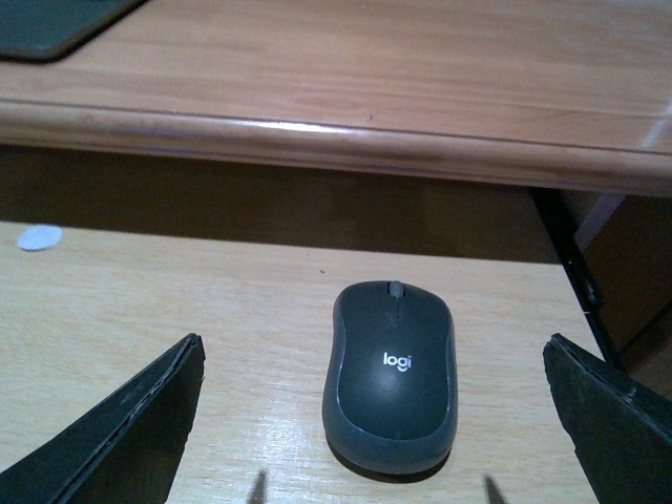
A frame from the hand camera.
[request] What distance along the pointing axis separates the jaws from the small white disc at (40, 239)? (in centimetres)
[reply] Estimated 14.4 cm.
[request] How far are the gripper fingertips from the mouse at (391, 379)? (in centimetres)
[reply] 7.2 cm.
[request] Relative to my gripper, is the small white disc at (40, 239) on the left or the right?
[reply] Left, that's it.
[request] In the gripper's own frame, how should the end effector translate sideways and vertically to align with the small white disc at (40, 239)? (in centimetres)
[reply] You'd move 18.6 cm to the left and 4.6 cm down.
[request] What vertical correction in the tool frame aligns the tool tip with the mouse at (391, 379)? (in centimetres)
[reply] For the arm to point straight at the mouse at (391, 379), its up/down shift in the gripper's own frame is 5.5 cm down.
